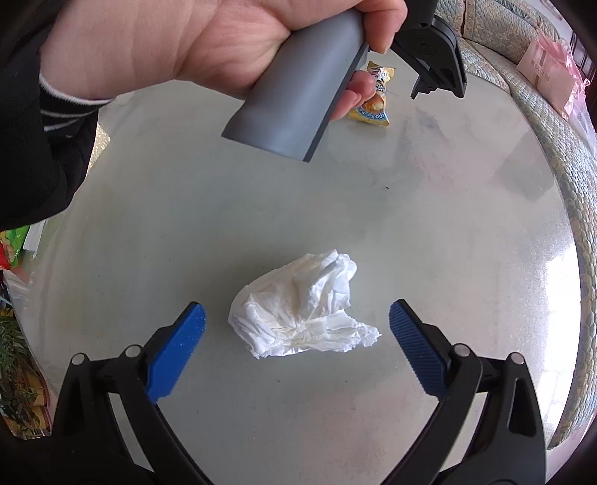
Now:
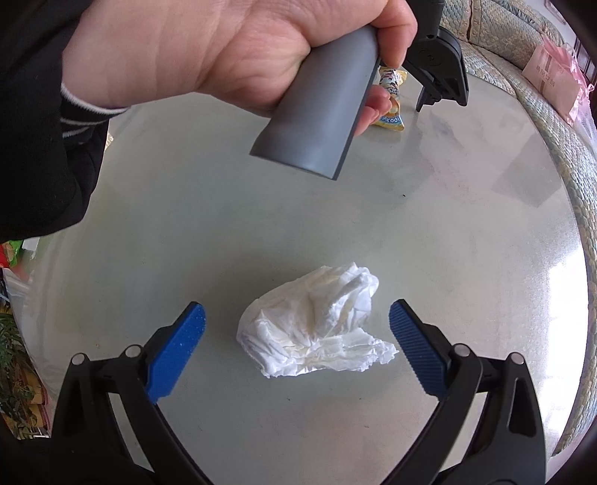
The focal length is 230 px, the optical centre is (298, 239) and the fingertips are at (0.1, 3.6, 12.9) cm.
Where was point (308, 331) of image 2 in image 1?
[293, 313]
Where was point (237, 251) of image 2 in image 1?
[230, 244]
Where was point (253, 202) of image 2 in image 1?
[245, 197]
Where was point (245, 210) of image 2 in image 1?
[238, 205]
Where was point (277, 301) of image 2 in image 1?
[265, 286]
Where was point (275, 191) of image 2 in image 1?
[266, 186]
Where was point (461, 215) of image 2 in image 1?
[446, 207]
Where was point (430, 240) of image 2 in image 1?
[415, 231]
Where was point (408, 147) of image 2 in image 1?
[393, 142]
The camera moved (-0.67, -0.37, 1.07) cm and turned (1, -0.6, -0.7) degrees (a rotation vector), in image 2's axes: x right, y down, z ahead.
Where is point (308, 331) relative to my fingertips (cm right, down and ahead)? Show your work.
Match in image 1: (293, 313)
Lens distortion: small
Without the rotation = (293, 313) rotated by (-1, 0.6, 0.7) degrees = (294, 317)
Disparity in x = 294 - 308 = -14 px
Pixels from centre = 294 - 298 = -4 px
Depth = (focal length * move right - pixels from centre * move ahead) / disparity = (230 * (-0.67) - (-4) * 1.07) / (-14) = (-154.1 - (-4.28)) / (-14) = -149.82 / (-14) = 10.7 cm
Right of the camera: about 0.5 cm
Down from the camera: about 4.6 cm
Offset = (right, down, depth) - fingertips = (0.5, 4.6, 10.7) - (0.1, 3.6, 12.9) = (0.4, 1.0, -2.2) cm
Between the fingers? yes
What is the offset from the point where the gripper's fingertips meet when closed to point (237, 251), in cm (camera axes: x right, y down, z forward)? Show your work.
Match in image 1: (230, 244)
Lens distortion: small
Without the rotation = (230, 244) rotated by (-1, 0.6, 0.7) degrees = (232, 247)
Disparity in x = 232 - 237 = -5 px, too small to triangulate
Depth by eye: about 15.4 cm
Right of the camera: about -4.3 cm
Down from the camera: about 0.8 cm
Offset = (right, down, depth) - fingertips = (-4.3, 0.8, 15.4) - (0.1, 3.6, 12.9) = (-4.4, -2.8, 2.5) cm
Between the fingers? no
